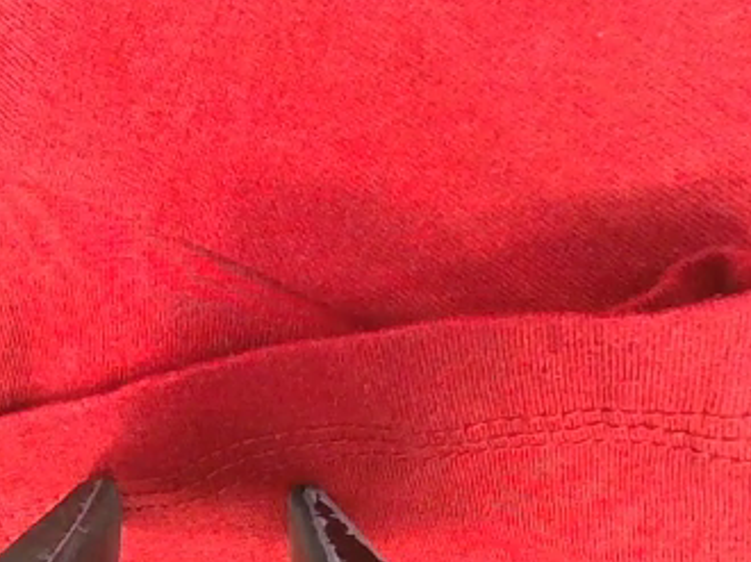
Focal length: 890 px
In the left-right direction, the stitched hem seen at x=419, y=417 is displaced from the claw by 33 mm to the right.
